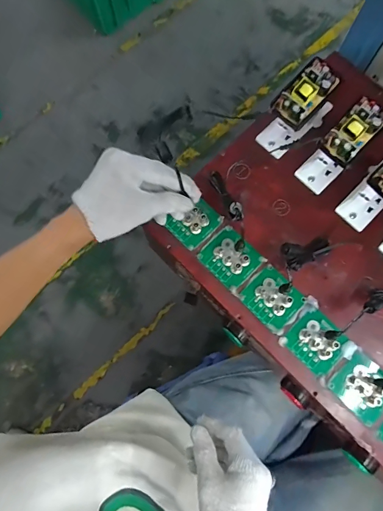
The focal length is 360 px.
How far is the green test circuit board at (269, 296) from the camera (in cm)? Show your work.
Edge pixels: (253, 277), (293, 315)
Physical span ≈ 7.0 cm
Apparent span = √((293 − 253)² + (315 − 277)²) = 55 px
Distance = focal length × physical span / apparent span = 360 × 7.0 / 55 = 45.8 cm
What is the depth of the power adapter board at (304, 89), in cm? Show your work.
Edge pixels: (328, 65), (282, 119)
Physical span ≈ 8.6 cm
Apparent span = √((328 − 282)² + (119 − 65)²) = 71 px
Distance = focal length × physical span / apparent span = 360 × 8.6 / 71 = 43.6 cm
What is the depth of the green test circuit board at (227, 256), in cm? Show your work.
Edge pixels: (210, 240), (248, 277)
Physical span ≈ 6.9 cm
Apparent span = √((248 − 210)² + (277 − 240)²) = 53 px
Distance = focal length × physical span / apparent span = 360 × 6.9 / 53 = 46.9 cm
